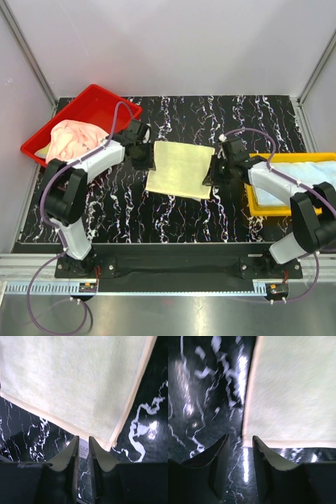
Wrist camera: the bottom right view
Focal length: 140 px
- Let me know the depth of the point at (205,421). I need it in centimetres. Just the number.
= 17.8
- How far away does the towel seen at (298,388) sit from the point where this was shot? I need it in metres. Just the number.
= 0.185
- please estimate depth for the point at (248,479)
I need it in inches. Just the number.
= 10.1
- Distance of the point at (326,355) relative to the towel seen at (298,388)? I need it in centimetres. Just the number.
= 5.0
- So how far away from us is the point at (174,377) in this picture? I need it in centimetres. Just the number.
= 14.4
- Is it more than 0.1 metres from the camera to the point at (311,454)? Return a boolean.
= True
